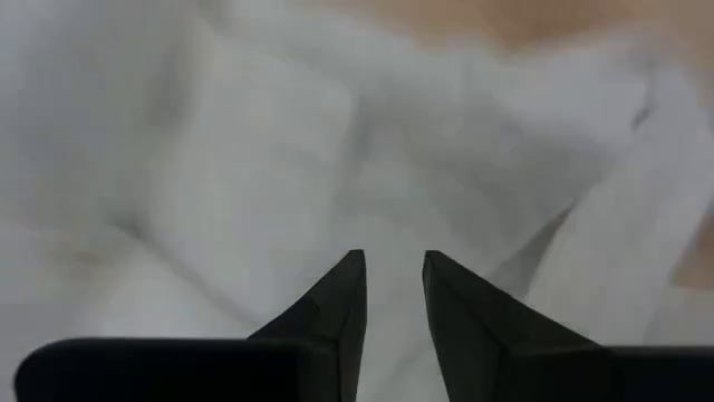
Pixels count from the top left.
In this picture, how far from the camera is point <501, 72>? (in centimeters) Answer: 13.7 cm
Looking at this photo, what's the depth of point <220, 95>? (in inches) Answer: 6.5 in
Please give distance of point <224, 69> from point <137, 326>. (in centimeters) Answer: 13.2 cm
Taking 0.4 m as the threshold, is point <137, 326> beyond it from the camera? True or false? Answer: false
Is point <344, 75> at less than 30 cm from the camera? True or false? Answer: true
